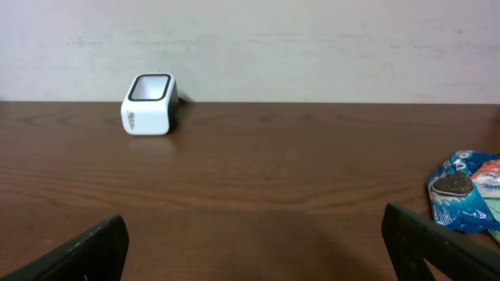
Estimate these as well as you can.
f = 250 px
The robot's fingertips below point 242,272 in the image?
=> No.
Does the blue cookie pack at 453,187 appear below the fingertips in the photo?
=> No.
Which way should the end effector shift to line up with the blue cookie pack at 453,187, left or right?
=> Right.
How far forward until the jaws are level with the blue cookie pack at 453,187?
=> Around 18.0 cm.
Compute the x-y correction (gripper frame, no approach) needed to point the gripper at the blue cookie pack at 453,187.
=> 24.6 cm right / 10.7 cm down.
